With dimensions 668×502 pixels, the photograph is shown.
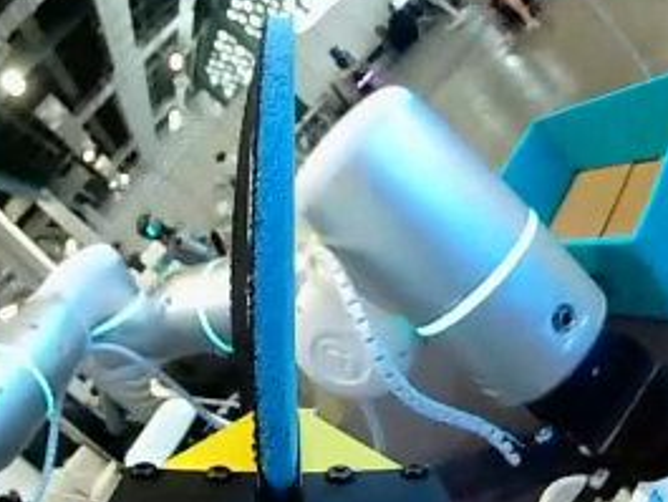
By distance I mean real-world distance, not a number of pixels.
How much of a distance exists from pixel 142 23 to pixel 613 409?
8161 mm

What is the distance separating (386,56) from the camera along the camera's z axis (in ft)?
23.49

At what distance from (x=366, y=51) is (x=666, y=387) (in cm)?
749.4

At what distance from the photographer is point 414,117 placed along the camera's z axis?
10.73 inches

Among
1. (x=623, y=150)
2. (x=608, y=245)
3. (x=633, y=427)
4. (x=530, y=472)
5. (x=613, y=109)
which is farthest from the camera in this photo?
(x=623, y=150)

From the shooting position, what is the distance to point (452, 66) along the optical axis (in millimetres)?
6064

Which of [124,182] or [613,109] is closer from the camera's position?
[613,109]

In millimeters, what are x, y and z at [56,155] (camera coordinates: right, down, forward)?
(-4106, -1400, 7044)

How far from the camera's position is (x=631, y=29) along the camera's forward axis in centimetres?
294.0

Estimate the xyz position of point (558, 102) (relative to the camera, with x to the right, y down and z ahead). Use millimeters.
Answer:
(1523, -967, 3244)

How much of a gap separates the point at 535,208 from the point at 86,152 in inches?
291.96

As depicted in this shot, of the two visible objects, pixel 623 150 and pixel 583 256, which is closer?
pixel 583 256

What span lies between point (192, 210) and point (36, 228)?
8.025 ft

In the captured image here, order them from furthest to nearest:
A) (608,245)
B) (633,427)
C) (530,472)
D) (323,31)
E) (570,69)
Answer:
(323,31), (570,69), (530,472), (608,245), (633,427)

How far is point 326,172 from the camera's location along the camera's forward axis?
267 mm

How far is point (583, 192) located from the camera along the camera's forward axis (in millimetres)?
852

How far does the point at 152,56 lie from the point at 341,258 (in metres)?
7.95

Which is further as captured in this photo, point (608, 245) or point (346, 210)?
point (608, 245)

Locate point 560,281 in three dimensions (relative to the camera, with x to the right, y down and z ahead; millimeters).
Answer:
(124, 18, 272)

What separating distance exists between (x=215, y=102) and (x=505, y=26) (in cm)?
427.5

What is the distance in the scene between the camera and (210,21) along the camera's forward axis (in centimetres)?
722.4

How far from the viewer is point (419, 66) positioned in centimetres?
656.7

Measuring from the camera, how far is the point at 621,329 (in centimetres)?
59.8
